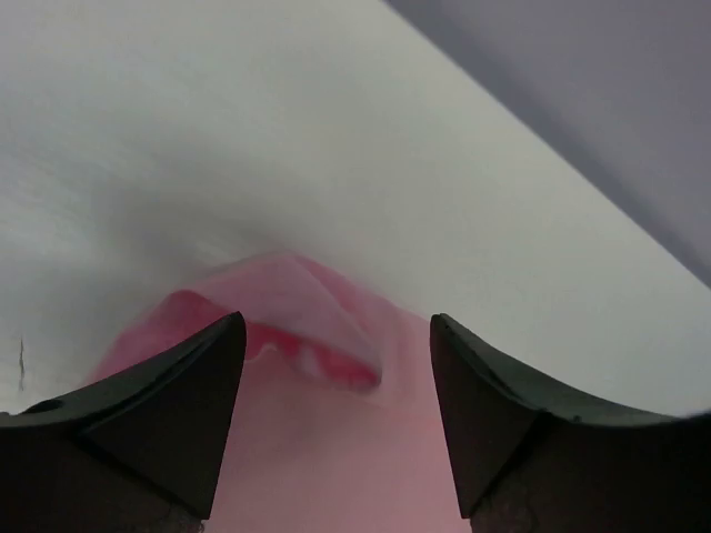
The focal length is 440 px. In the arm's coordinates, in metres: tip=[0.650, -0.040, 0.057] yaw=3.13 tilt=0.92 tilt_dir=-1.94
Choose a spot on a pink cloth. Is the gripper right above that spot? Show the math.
Pink cloth: at (337, 450)
Going straight down, the gripper lands at: (314, 312)
Gap right in the image ≈ 0.013 m
Gap up in the image ≈ -0.061 m
Image right, in the arm's axes = (cos(yaw), sin(yaw)) = (cos(3.13), sin(3.13)) = (-1.000, 0.012)
Image up, in the arm's axes = (-sin(yaw), cos(yaw)) = (-0.012, -1.000)
Move = gap right × image right + gap up × image up = 0.013 × (-1.000, 0.012) + (-0.061) × (-0.012, -1.000) = (-0.012, 0.061) m
New position = tip + move = (0.650, -0.040) + (-0.012, 0.061) = (0.638, 0.021) m
Length of the move = √((-0.012)² + 0.061²) = 0.062 m
Lined up (within 0.02 m)? 0.062 ≥ 0.02, so no
